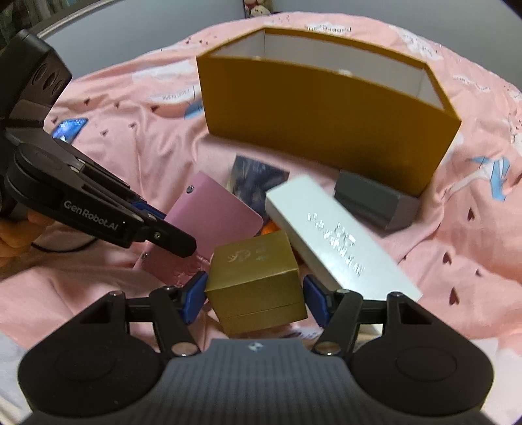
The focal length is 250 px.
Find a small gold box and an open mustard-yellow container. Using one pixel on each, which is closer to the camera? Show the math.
Small gold box: at (258, 278), depth ≈ 12.1 cm
Open mustard-yellow container: at (326, 124), depth ≈ 24.1 cm
Depths: 12.1 < 24.1
Answer: small gold box
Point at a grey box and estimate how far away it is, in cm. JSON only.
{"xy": [375, 206], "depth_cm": 20.8}
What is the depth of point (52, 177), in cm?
7.8
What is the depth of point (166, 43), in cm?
127.4
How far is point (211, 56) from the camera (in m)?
0.23
